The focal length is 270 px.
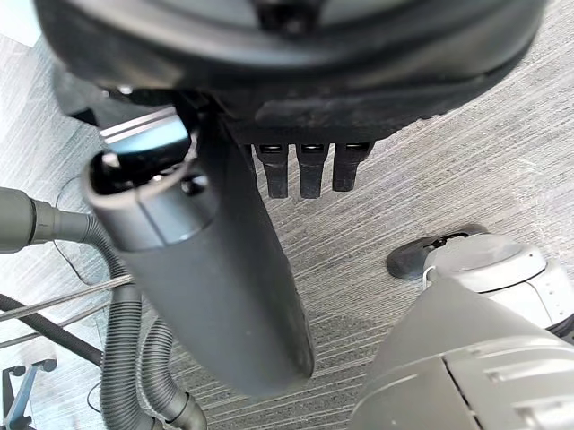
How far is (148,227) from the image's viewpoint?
0.045 m

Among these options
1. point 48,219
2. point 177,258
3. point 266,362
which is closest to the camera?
point 177,258

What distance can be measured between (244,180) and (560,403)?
115mm

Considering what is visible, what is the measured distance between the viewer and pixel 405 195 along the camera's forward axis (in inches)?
23.48

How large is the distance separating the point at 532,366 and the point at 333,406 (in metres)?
0.678

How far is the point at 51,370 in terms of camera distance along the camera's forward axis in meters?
1.239

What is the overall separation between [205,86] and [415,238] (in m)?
0.612

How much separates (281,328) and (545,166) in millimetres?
651

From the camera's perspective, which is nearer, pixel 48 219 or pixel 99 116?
pixel 99 116

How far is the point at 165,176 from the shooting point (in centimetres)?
4.4

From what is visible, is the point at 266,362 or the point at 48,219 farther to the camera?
the point at 48,219

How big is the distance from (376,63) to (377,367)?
139 mm

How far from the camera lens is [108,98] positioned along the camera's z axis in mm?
49

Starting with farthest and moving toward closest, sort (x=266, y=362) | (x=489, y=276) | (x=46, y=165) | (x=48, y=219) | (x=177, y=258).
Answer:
(x=46, y=165), (x=48, y=219), (x=489, y=276), (x=266, y=362), (x=177, y=258)

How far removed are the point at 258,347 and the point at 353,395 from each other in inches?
27.30

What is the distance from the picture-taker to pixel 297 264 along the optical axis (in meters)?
0.703

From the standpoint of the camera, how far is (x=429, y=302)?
180 mm

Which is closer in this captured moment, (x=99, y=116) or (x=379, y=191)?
(x=99, y=116)

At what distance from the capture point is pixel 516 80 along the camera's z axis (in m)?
0.523

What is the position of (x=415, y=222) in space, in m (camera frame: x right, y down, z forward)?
(0.269, 0.009, 0.586)

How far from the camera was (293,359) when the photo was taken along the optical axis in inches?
2.97

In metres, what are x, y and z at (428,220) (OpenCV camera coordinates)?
(0.291, 0.006, 0.575)

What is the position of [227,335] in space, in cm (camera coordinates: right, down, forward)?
(-1.4, 2.6, 6.1)
